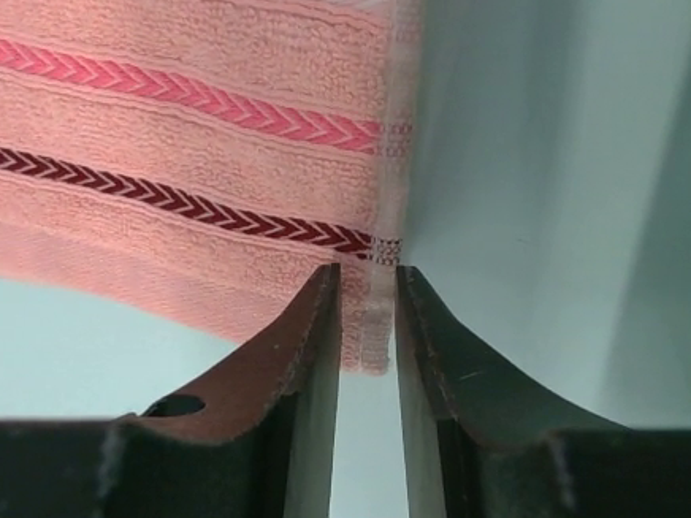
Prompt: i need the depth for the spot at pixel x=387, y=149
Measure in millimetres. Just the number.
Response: 142

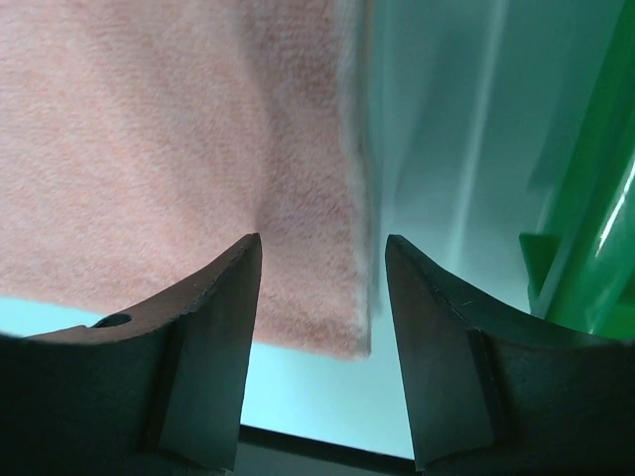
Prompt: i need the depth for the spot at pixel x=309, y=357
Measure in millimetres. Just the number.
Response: 193

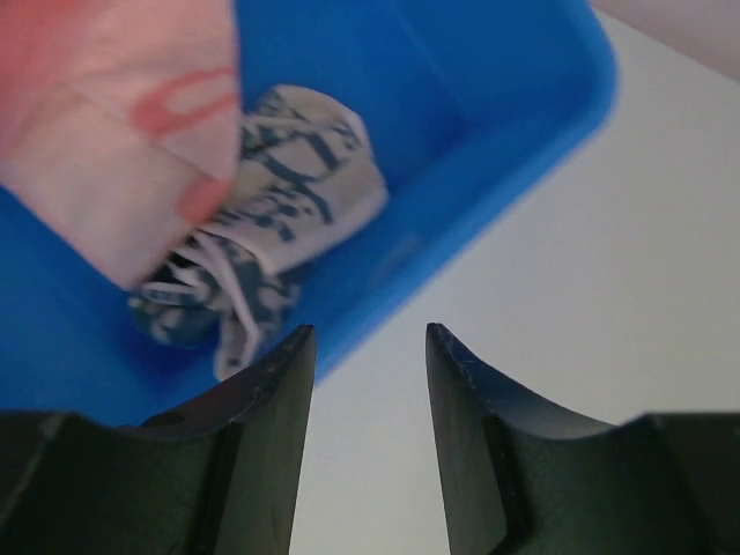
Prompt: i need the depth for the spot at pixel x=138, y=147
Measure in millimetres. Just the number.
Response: 295

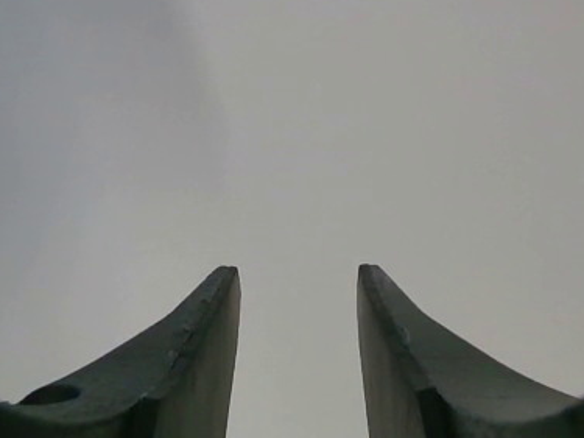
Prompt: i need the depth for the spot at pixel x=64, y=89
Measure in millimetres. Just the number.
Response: 256

